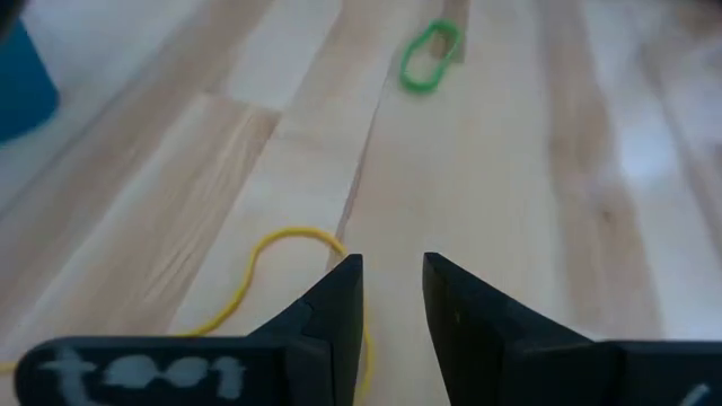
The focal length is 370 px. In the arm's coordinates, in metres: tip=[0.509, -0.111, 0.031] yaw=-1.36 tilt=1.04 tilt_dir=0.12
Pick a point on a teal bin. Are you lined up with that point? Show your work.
Teal bin: at (28, 91)
Going straight down, the gripper lands at: (379, 310)
Gap right in the picture ≈ -0.152 m
Gap up in the picture ≈ 0.081 m
Picture right, in the arm's axes = (cos(yaw), sin(yaw)) = (cos(-1.36), sin(-1.36)) = (0.209, -0.978)
Picture up, in the arm's axes = (-sin(yaw), cos(yaw)) = (0.978, 0.209)
Move = gap right × picture right + gap up × picture up = -0.152 × (0.209, -0.978) + 0.081 × (0.978, 0.209) = (0.047, 0.166) m
Target = tip + move = (0.509, -0.111) + (0.047, 0.166) = (0.556, 0.055) m
Distance to move = √(0.047² + 0.166²) = 0.173 m
Lined up (within 0.02 m)? 0.173 ≥ 0.02, so no
